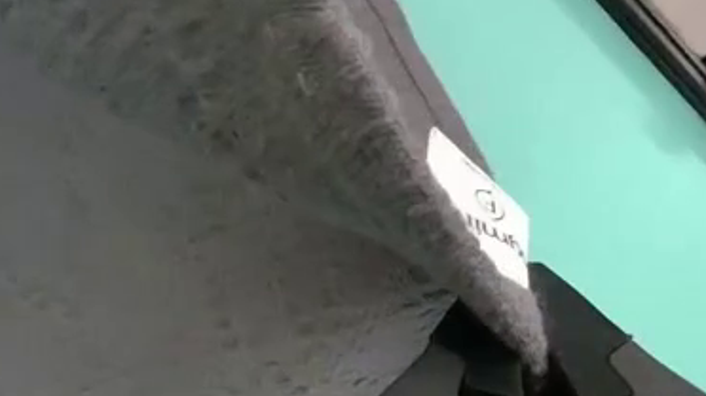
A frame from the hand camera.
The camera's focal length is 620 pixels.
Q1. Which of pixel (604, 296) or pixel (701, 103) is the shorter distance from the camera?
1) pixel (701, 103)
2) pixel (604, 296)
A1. 2) pixel (604, 296)

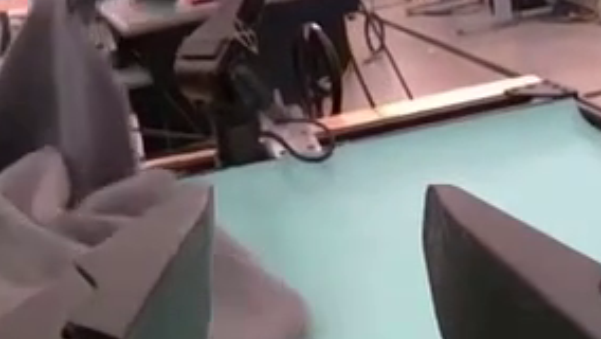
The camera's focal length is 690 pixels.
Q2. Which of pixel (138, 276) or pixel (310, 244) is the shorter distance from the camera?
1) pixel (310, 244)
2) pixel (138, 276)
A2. 2) pixel (138, 276)

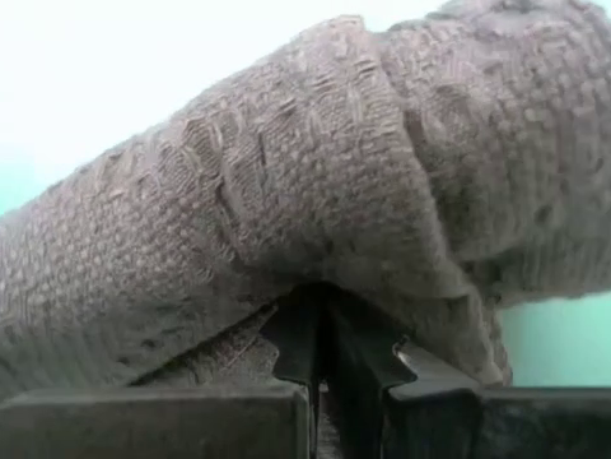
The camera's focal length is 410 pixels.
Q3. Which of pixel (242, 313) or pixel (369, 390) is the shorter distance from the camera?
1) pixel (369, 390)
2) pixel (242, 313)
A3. 1) pixel (369, 390)

